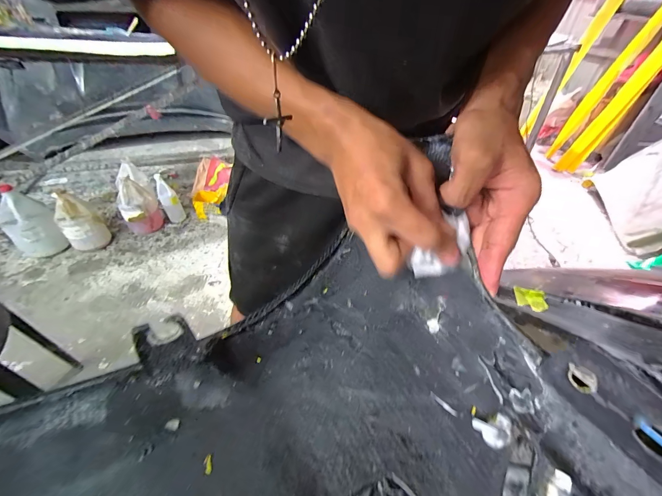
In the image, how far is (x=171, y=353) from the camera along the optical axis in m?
0.190

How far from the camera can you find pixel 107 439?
0.634 feet

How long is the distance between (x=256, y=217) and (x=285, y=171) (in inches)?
3.92

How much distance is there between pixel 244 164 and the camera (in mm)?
423

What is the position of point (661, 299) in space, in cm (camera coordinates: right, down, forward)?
(47.5, 7.4, 41.0)

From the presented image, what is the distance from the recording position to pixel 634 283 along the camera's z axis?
0.456 meters

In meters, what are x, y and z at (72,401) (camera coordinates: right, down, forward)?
(-0.190, 0.113, 0.210)

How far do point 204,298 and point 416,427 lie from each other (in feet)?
3.822

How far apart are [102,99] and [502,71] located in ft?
7.717

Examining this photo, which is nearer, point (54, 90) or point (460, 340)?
point (460, 340)

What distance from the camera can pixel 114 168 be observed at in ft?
5.320

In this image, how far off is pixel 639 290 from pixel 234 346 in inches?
23.33

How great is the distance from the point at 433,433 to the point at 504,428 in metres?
0.044

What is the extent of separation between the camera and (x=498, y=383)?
0.648 feet

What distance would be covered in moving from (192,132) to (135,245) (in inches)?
57.44

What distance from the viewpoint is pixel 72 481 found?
174mm

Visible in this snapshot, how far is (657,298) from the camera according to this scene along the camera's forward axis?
41.5 centimetres

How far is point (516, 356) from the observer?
0.199 metres

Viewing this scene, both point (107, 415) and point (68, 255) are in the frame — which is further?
point (68, 255)

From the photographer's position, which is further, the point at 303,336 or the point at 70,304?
the point at 70,304

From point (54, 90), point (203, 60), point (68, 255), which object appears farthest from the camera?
point (54, 90)

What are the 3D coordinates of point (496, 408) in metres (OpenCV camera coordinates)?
(0.111, 0.107, 0.191)

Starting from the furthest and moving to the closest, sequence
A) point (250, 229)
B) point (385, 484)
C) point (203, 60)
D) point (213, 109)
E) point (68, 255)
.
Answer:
point (213, 109), point (68, 255), point (250, 229), point (203, 60), point (385, 484)
